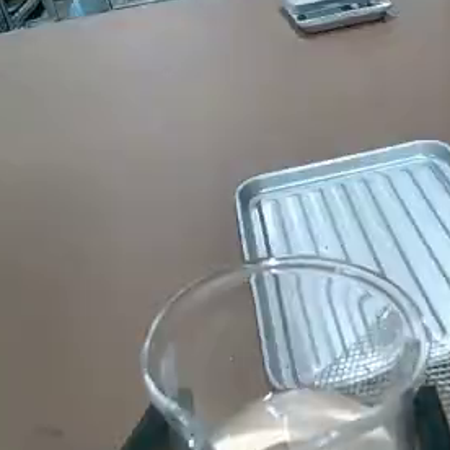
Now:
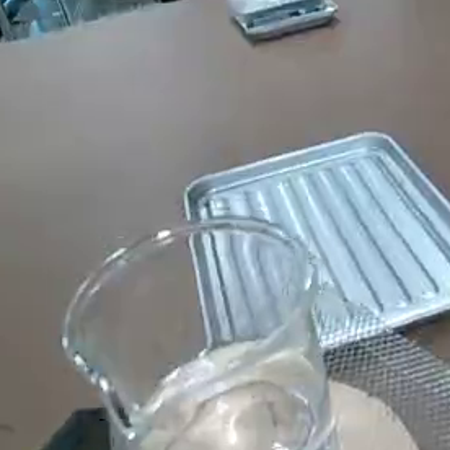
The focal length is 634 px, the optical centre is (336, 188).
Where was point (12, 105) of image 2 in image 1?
[59, 87]
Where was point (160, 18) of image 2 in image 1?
[210, 6]
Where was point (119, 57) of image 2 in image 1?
[167, 44]
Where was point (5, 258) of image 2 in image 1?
[52, 248]
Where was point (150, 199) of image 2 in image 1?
[199, 196]
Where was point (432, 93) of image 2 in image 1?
out of view
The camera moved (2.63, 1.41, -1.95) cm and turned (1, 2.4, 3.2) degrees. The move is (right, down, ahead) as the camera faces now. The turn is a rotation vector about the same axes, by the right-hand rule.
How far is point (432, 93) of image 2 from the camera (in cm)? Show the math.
Match in image 1: out of view, so can't triangulate
Estimated depth ≈ 70.1 cm
